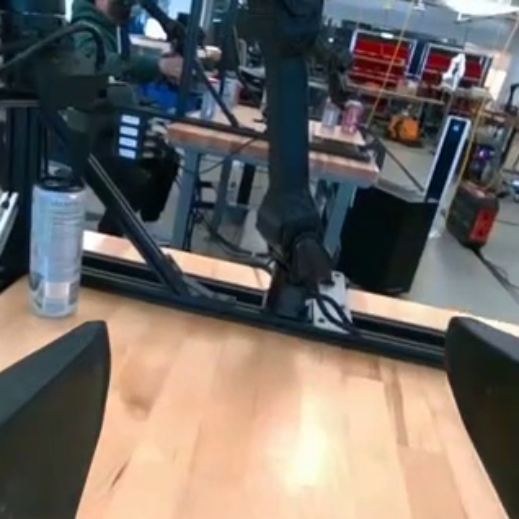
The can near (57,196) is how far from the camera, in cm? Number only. 56.1
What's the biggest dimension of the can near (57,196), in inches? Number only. 6.3
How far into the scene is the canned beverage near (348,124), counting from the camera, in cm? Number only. 226.5
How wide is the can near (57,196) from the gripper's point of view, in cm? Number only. 5.6
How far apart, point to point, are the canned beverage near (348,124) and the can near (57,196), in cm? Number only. 191.9
